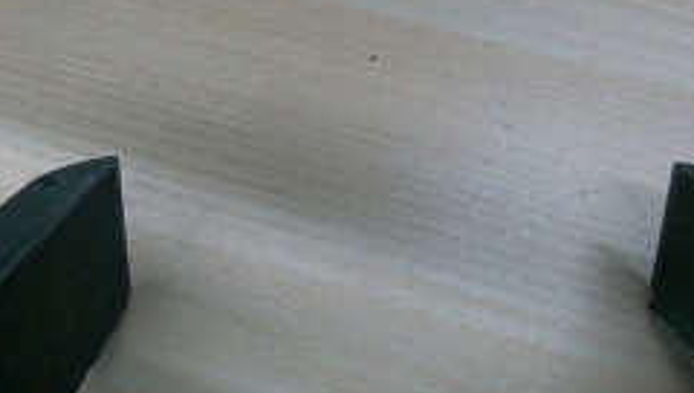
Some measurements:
The spot at (614, 235) sits 10.8 cm from the camera.
The distance separating the spot at (261, 117) and the spot at (267, 36) is roughly 1.9 cm.
The range from the camera to the spot at (267, 36) is 12.4 cm.
The z-distance from the camera to the spot at (333, 226) is 10.8 cm.
